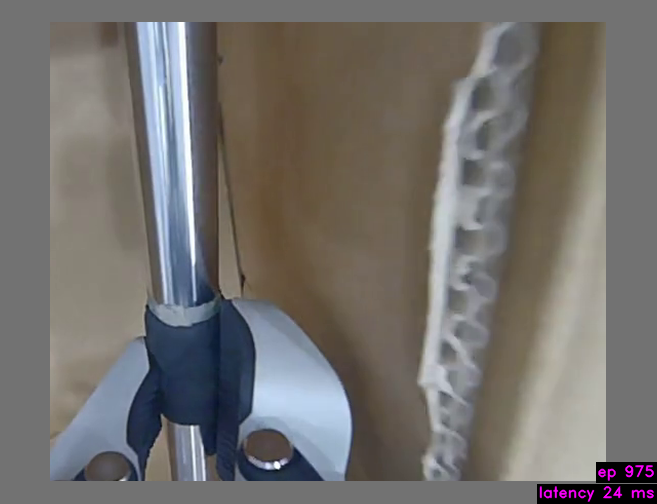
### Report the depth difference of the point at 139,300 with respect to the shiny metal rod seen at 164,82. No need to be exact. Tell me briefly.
Roughly 5 inches farther from the camera.

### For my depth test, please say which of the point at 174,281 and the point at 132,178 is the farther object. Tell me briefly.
The more distant is the point at 132,178.

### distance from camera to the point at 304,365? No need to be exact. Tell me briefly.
It's 4 inches away.

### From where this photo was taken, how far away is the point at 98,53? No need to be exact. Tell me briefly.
Estimated at 7 inches.

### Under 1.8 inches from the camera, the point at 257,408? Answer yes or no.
no

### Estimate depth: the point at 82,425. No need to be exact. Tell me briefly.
The camera is 3 inches from the point at 82,425.

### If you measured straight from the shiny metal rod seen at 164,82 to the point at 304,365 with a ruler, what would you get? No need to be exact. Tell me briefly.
About 2 inches.

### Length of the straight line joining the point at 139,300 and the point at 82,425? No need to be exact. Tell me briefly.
About 5 inches.

